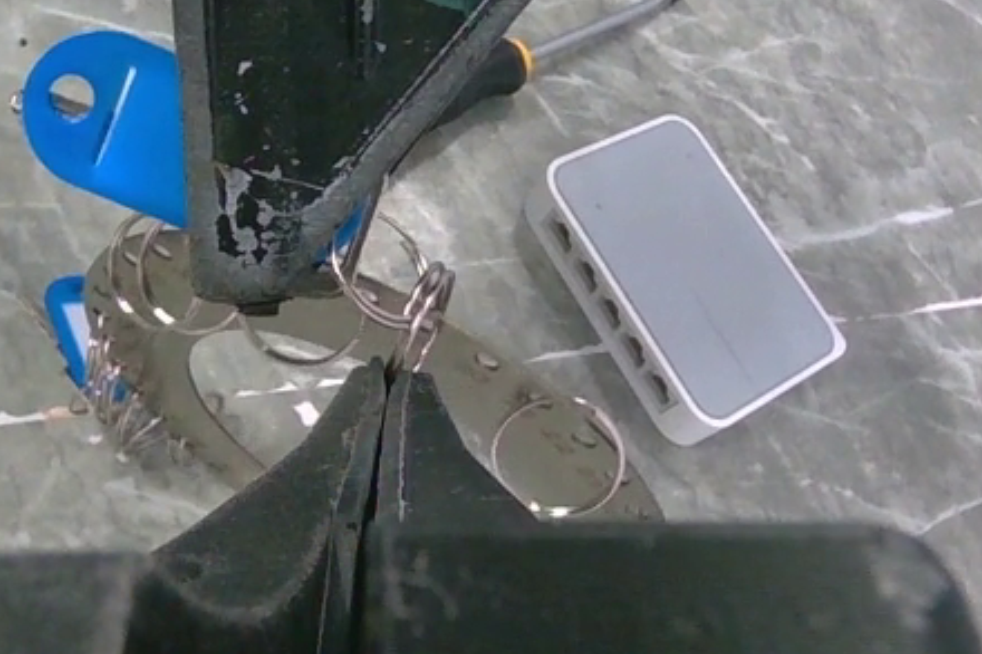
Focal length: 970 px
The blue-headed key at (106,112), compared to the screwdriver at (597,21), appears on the left side in the image.
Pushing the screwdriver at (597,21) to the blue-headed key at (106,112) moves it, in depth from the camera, closer
